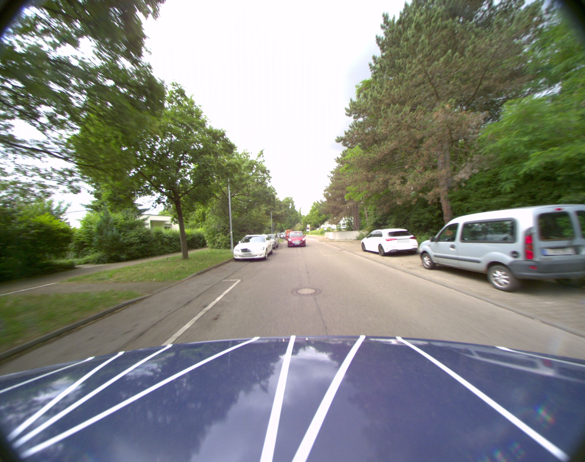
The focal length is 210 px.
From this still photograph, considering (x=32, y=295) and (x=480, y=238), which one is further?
(x=32, y=295)

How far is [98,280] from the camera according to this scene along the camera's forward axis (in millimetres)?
7561

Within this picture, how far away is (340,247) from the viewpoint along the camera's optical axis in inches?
774

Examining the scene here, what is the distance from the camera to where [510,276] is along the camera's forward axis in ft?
14.1

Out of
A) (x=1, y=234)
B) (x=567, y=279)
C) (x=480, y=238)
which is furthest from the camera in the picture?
(x=1, y=234)

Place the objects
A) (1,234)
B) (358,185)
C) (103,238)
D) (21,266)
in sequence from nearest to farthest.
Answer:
(1,234) < (21,266) < (103,238) < (358,185)

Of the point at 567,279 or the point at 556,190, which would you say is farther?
the point at 556,190

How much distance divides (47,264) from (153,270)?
15.8ft

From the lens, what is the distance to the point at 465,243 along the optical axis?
5.48m

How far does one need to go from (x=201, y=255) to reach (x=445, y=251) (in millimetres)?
13097

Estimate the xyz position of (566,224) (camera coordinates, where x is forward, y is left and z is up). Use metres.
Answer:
(3.87, -5.13, 0.17)

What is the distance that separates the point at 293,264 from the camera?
34.2ft

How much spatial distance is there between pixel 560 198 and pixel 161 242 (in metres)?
23.0

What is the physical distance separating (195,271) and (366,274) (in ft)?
22.8

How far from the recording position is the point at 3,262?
835cm

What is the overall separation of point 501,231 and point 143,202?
12.6m

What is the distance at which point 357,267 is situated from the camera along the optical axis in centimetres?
938

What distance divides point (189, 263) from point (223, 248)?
285 inches

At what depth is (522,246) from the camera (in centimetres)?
405

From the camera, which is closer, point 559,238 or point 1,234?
point 559,238

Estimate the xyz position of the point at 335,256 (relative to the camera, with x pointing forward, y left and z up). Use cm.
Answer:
(1357, -276, -152)

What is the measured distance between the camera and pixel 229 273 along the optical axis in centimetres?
864

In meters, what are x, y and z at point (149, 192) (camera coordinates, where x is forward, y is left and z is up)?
(10.56, 7.44, 2.07)
